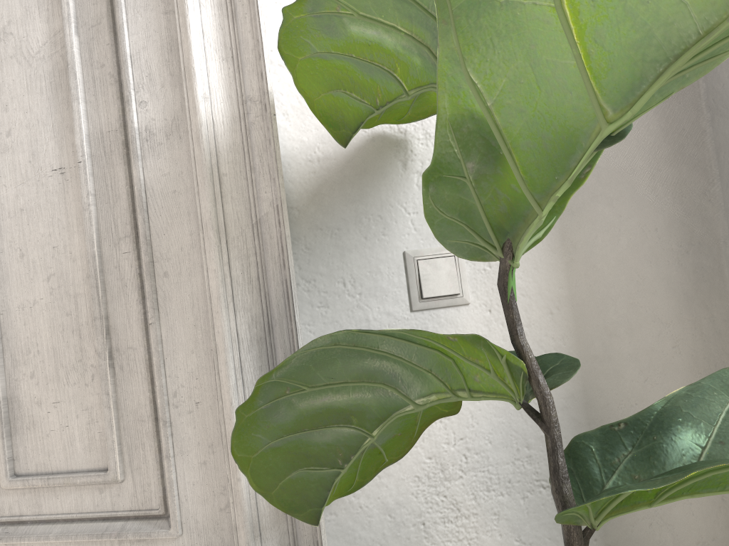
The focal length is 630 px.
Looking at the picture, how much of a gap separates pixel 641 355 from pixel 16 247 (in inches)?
35.2

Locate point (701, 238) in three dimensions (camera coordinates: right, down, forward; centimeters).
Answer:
(48, -6, 90)

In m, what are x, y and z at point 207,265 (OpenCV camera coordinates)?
(-0.20, -0.02, 0.79)

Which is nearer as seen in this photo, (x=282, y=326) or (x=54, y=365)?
(x=282, y=326)

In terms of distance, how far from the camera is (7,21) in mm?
917

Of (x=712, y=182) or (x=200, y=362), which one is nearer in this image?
(x=200, y=362)

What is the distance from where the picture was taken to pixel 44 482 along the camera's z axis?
87 cm

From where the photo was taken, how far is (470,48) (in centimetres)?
39

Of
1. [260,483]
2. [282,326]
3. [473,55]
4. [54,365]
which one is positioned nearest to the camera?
[473,55]

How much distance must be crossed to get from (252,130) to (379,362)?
373mm

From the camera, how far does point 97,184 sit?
2.86 feet

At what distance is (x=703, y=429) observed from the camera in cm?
46

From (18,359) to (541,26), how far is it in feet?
2.77

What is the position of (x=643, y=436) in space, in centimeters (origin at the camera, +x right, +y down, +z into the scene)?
(20, 12, 46)

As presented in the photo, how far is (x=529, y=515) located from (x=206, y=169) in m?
0.61

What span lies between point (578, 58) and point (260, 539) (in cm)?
66

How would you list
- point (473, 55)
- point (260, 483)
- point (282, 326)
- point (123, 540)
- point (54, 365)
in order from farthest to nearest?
point (54, 365), point (123, 540), point (282, 326), point (260, 483), point (473, 55)

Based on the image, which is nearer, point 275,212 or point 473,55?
point 473,55

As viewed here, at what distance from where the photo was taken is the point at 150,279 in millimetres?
819

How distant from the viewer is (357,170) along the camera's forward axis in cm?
83

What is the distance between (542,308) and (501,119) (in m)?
0.49

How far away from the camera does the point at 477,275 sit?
2.77 ft

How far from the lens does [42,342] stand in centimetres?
89
